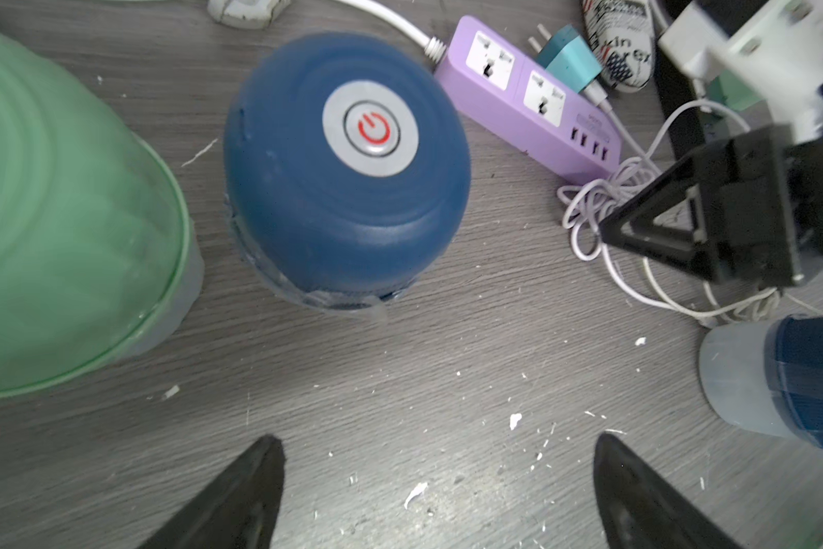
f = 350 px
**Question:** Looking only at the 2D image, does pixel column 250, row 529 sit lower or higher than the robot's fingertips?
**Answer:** Pixel column 250, row 529 is lower in the 2D image.

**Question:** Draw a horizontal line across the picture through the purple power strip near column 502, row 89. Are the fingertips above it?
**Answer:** No.

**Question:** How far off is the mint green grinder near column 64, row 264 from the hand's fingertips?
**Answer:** That's about 100 millimetres.

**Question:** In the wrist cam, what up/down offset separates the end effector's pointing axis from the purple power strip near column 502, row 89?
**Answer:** A correction of 78 millimetres up.

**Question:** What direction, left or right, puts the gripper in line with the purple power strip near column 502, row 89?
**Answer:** right

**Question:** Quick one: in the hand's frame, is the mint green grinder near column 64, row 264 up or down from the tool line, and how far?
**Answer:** Move 50 millimetres up.

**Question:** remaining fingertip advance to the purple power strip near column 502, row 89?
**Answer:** 205 millimetres ahead.

